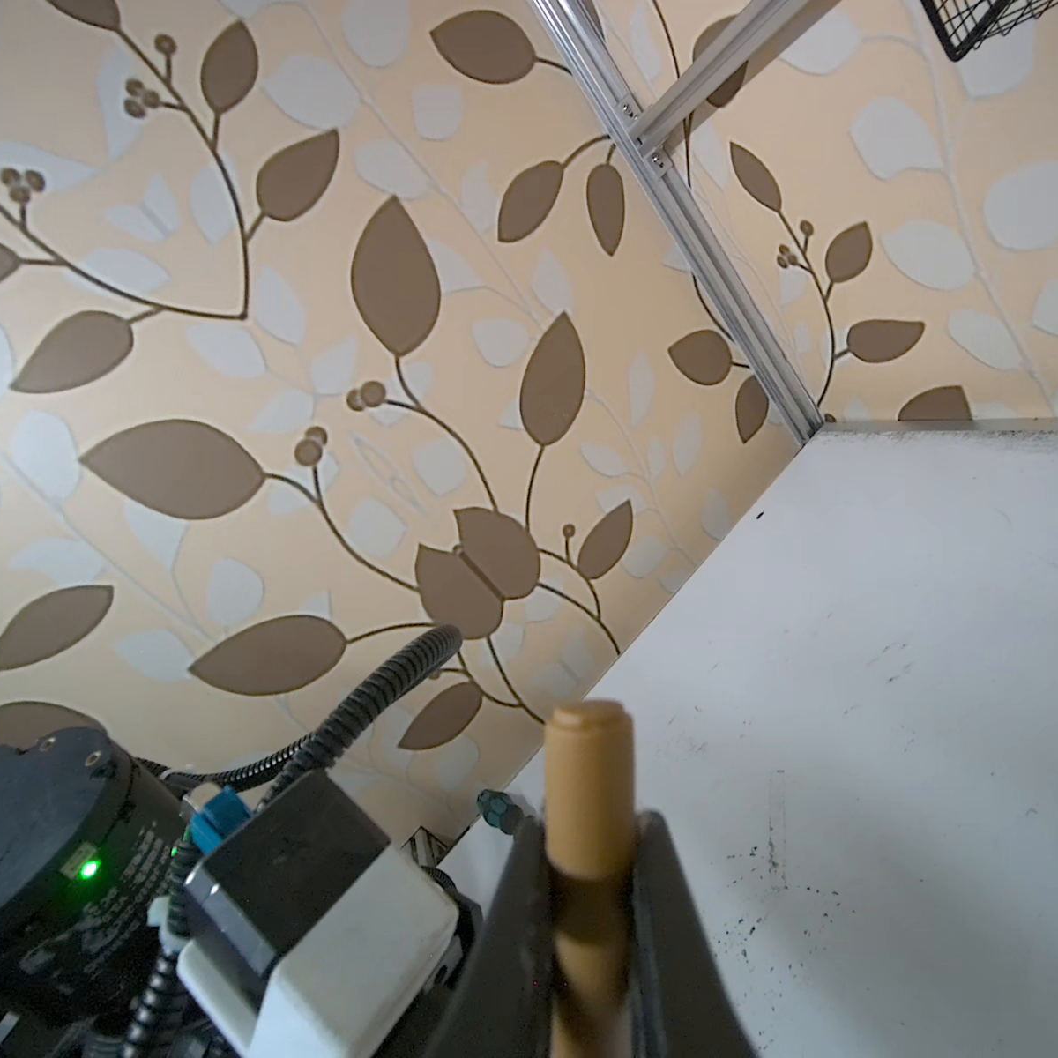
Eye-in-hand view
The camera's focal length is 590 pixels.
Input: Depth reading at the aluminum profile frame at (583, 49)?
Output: ~68.3 centimeters
